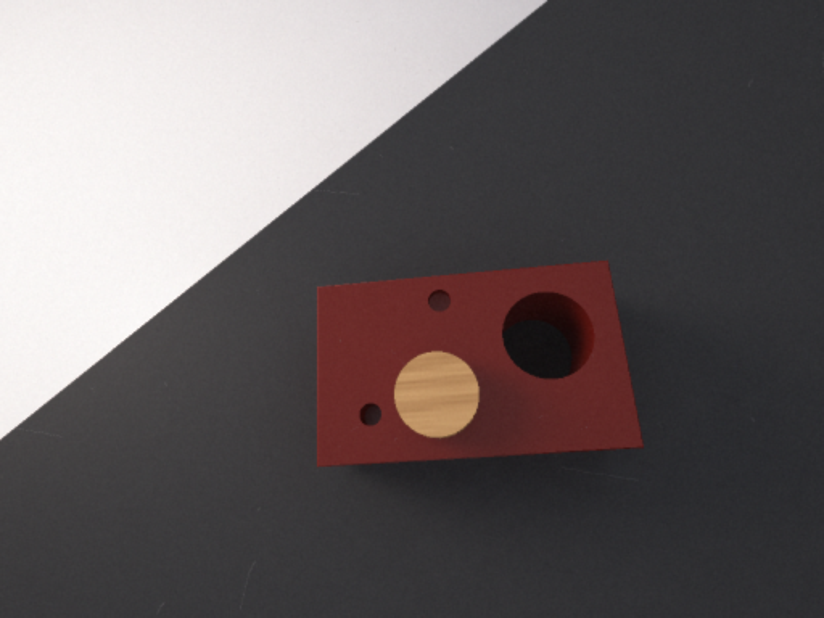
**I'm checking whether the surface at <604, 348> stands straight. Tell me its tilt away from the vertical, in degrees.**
90°

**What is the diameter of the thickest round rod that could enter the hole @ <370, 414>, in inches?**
0.4 in

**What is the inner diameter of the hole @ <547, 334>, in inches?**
1.7 in

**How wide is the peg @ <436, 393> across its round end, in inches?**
1.5 in

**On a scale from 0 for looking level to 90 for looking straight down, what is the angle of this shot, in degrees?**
72°

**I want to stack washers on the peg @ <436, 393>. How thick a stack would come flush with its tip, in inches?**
0.5 in

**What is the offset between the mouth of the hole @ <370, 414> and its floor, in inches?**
0.5 in

